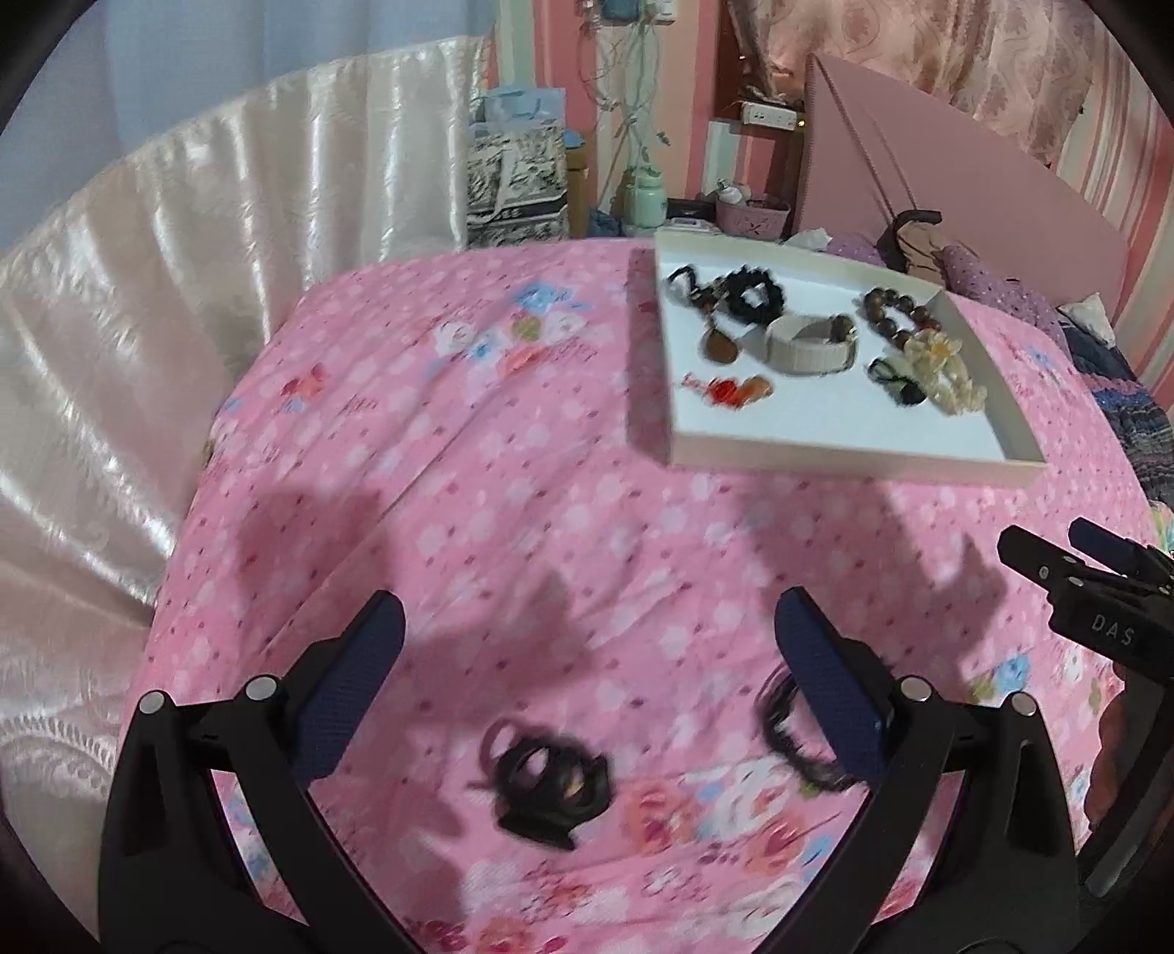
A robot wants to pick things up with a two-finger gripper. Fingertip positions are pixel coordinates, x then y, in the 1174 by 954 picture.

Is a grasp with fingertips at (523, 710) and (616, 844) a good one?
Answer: Yes

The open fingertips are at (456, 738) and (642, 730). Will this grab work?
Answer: No

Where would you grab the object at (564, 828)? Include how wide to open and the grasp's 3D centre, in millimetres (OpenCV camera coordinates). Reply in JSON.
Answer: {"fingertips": [[534, 859], [570, 725]], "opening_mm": 67, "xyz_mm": [-15, 138, 156]}

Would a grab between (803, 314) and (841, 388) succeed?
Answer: Yes

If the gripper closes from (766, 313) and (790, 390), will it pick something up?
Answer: No

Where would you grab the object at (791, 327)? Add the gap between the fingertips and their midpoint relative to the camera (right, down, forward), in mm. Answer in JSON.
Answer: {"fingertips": [[757, 324], [861, 376]], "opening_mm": 90, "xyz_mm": [169, -91, 306]}

